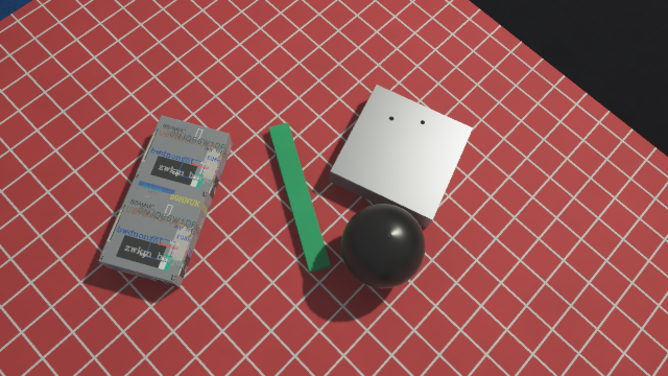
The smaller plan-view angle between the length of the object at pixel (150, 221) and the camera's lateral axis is 75°.
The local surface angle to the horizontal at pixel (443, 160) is 0°.
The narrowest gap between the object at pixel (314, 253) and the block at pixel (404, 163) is 2.1 cm.
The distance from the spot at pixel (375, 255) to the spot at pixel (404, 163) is 10.4 cm.
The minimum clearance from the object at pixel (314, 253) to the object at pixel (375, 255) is 1.5 cm.
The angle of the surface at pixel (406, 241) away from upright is 65°.
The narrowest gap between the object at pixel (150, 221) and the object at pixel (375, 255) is 11.7 cm.
